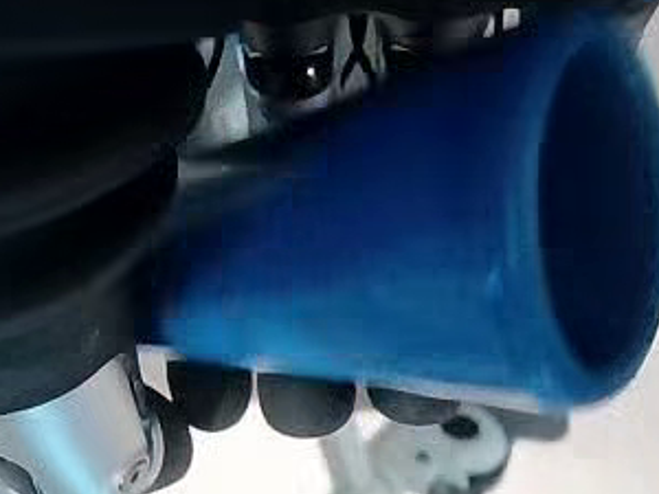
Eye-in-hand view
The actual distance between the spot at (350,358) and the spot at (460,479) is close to 50.4 cm.
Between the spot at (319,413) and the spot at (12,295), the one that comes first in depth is the spot at (12,295).
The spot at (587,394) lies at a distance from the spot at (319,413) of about 5.9 cm.
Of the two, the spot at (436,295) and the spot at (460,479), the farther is the spot at (460,479).
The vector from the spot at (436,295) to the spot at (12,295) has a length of 3.8 cm.
